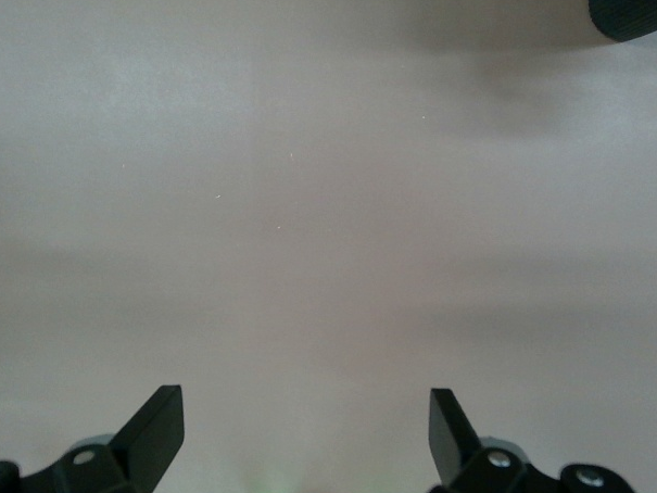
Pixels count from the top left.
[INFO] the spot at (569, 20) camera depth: 49.2 centimetres
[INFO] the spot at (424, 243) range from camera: 55.9 centimetres
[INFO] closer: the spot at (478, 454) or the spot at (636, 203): the spot at (478, 454)
